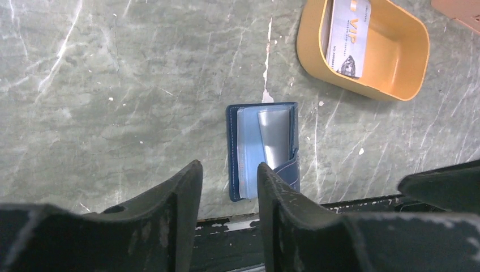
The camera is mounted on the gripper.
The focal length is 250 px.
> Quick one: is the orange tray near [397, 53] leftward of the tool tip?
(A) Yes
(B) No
B
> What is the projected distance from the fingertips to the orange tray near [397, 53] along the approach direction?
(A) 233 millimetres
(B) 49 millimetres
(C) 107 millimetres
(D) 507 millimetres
A
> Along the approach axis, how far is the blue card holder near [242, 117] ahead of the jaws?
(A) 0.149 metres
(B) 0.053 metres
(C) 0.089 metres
C
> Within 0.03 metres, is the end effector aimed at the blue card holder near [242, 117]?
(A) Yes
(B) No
B
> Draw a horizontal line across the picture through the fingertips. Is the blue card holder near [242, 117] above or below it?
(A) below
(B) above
B
